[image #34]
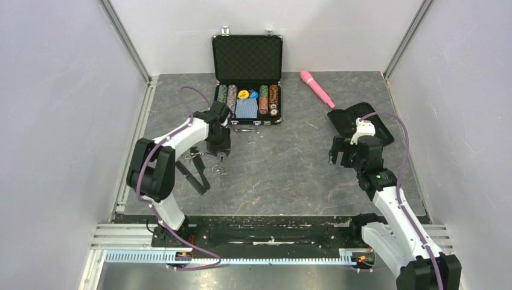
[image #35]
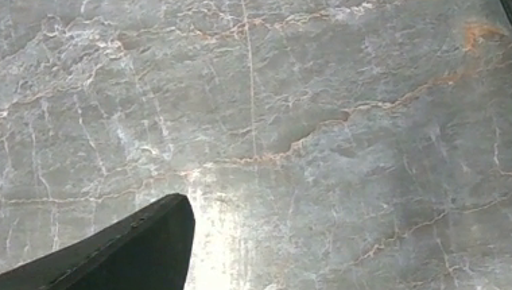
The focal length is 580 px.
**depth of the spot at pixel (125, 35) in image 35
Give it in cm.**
29.5 centimetres

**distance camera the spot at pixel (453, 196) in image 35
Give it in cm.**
24.4 centimetres

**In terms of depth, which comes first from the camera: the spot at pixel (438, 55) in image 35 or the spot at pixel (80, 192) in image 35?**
The spot at pixel (438, 55) in image 35

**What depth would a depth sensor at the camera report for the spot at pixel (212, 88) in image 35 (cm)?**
28.0 centimetres

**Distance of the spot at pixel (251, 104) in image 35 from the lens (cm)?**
27.4 centimetres

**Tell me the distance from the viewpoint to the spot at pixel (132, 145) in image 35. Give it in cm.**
29.0 centimetres

